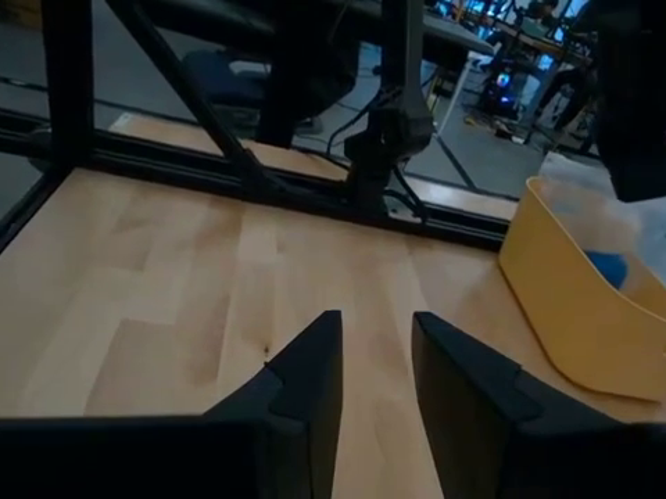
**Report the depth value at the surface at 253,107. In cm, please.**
150.2 centimetres

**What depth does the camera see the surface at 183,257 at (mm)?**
460 millimetres

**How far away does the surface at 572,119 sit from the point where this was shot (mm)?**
3984 millimetres

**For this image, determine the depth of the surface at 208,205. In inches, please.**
21.5 inches

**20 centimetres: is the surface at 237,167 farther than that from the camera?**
yes

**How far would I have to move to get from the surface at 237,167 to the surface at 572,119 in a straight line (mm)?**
4237 millimetres

